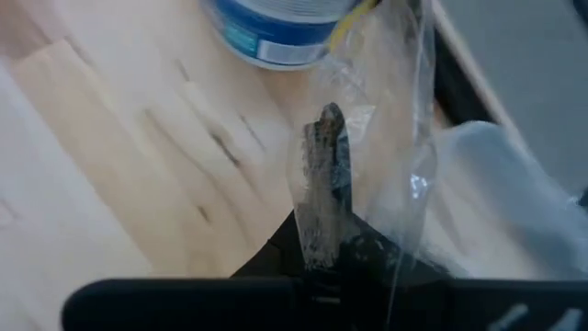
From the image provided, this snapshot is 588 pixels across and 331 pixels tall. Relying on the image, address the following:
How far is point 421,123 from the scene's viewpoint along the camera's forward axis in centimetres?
22.0

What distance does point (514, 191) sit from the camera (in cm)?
22.4

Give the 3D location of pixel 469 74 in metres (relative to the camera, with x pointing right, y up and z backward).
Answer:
(0.126, 0.066, -0.213)

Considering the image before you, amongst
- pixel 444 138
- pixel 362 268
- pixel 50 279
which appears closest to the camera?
pixel 362 268

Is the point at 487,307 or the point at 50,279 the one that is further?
the point at 50,279

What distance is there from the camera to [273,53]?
174mm

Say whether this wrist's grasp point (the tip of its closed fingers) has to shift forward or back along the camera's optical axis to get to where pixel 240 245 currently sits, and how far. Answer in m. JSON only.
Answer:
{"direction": "forward", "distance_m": 0.089}

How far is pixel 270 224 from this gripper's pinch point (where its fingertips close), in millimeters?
98

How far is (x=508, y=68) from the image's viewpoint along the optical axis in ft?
0.766

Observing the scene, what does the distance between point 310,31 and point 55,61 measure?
0.161m

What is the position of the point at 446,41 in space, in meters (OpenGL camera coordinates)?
(0.109, 0.090, -0.212)

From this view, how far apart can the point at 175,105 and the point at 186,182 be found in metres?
0.051

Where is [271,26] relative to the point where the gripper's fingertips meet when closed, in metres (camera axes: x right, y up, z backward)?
(-0.021, 0.086, -0.034)

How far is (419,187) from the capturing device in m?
0.215

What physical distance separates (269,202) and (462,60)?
173 mm

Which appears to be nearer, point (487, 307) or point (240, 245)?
point (487, 307)

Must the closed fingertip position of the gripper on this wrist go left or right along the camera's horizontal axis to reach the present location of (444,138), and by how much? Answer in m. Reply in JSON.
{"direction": "right", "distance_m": 0.100}

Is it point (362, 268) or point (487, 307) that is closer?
point (487, 307)

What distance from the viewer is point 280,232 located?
8.2 centimetres

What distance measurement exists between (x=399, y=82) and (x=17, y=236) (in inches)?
10.42

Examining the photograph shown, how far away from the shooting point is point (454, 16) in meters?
0.225

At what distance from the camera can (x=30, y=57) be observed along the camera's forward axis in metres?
0.182

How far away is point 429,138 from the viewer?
0.722ft

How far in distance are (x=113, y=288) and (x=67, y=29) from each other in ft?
0.719

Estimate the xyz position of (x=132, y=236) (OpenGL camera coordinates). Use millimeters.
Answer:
(-102, -44, -188)

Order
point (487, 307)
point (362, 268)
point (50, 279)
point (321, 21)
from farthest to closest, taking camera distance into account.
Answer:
1. point (50, 279)
2. point (321, 21)
3. point (362, 268)
4. point (487, 307)

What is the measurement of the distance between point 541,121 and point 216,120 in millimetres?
253
